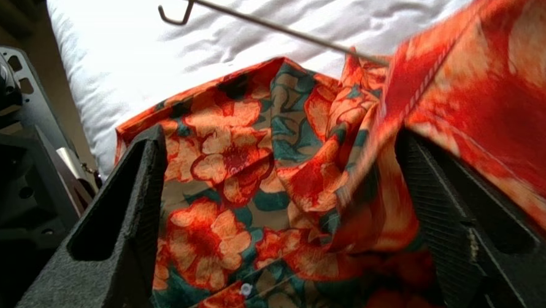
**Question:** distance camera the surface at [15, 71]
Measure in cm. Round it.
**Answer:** 57 cm

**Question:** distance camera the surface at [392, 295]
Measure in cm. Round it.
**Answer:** 42 cm

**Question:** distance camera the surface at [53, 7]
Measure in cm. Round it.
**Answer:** 64 cm

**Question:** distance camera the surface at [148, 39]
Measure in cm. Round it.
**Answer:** 57 cm

